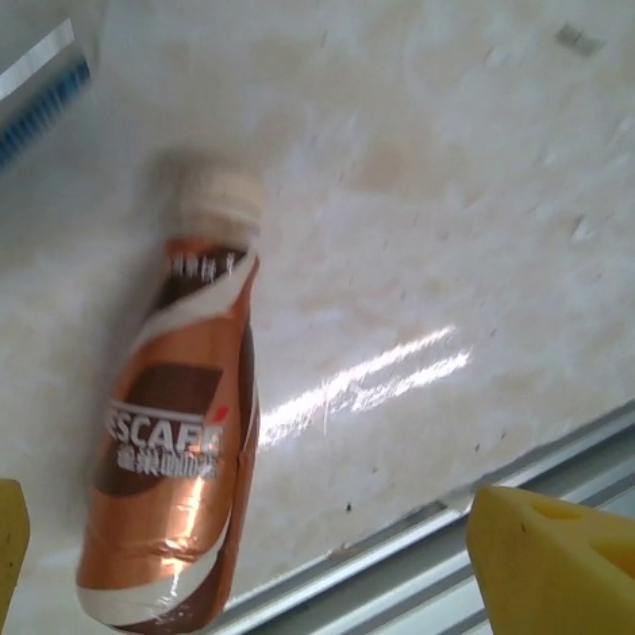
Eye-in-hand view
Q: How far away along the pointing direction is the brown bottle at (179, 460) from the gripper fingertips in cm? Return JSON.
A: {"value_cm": 6.8}
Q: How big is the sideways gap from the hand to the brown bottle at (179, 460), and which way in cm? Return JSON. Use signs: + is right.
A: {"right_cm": -2.3}
